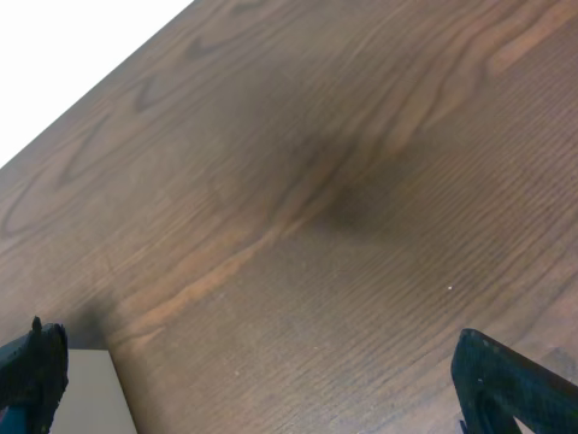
**Question:** How far is the spot at (459, 232) from where the picture was taken?
**Answer:** 309 millimetres

**Question:** Estimate depth: the spot at (278, 198).
**Answer:** 366 millimetres

**Question:** Next, the distance between the spot at (84, 82) and the spot at (241, 244).
**Answer:** 331 millimetres

**Question:** depth of the spot at (555, 350)
**Answer:** 267 millimetres

**Question:** Guess how far the spot at (323, 287) is from the lens.
**Answer:** 325 millimetres

**Question:** Can you tell how far the spot at (241, 244) is from the camera?
**Answer:** 361 millimetres

**Question:** I'd like the distance from the camera to the spot at (84, 82).
**Answer:** 494 millimetres

**Question:** Tell me the distance from the camera to the spot at (512, 140).
**Answer:** 320 millimetres

